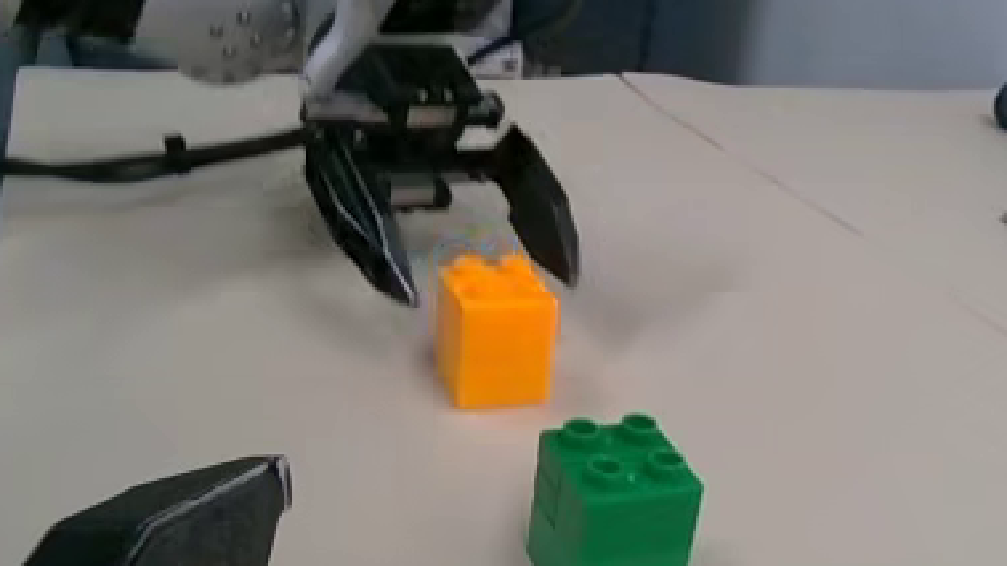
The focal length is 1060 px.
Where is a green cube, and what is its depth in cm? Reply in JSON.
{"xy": [617, 498], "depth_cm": 24.2}
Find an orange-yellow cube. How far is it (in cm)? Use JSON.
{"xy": [500, 314], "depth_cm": 32.3}
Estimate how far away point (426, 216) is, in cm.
47.2
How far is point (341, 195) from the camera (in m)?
0.36
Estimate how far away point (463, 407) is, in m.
0.34
